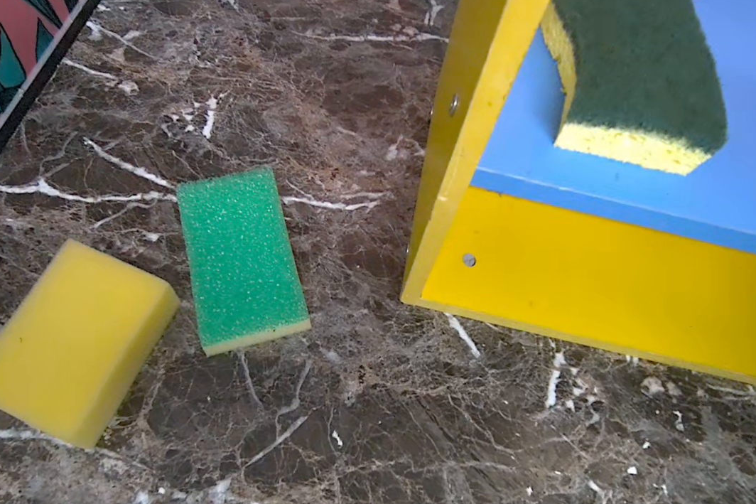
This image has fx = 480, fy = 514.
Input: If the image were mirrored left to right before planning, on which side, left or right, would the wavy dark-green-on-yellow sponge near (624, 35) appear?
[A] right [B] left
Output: B
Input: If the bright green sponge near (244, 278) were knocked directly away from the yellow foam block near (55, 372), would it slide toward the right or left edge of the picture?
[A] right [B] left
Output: A
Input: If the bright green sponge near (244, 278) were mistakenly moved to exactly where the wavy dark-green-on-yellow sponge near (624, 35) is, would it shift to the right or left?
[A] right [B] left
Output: A
